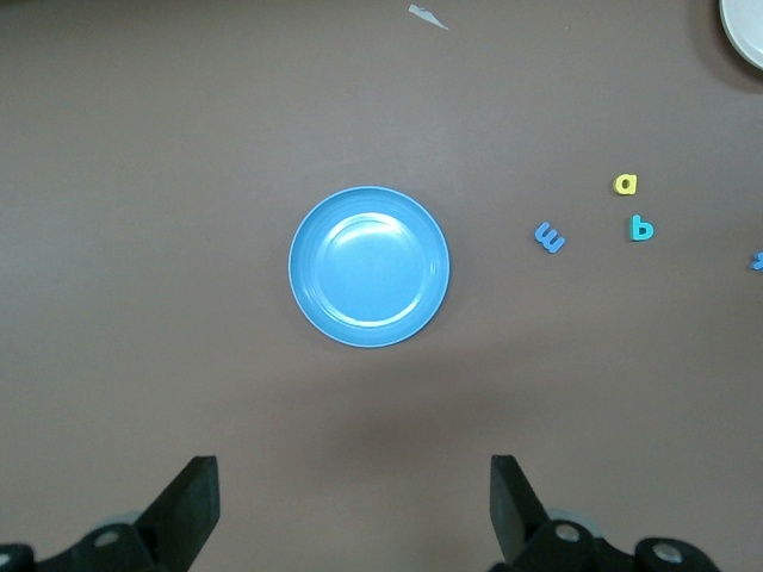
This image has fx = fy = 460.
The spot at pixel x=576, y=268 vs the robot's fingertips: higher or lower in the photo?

higher

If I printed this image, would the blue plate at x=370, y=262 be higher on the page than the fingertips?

yes

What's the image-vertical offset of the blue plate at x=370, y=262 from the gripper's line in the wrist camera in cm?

up 6.1 cm

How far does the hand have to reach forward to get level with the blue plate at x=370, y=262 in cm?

42.7 cm

